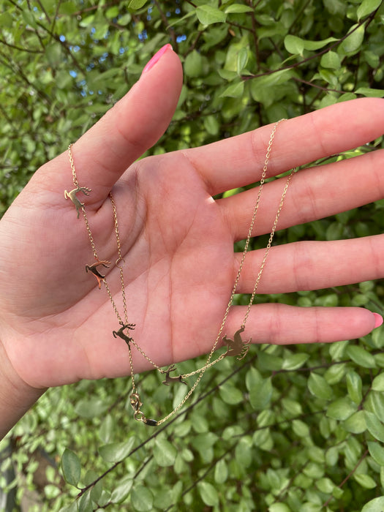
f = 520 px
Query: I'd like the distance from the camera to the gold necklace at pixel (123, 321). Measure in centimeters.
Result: About 17.8 centimeters
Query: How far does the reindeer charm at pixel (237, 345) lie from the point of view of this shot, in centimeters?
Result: About 17.4 centimeters
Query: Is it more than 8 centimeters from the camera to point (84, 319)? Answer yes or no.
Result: Yes
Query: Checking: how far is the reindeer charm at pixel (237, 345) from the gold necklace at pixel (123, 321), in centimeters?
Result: About 3.9 centimeters
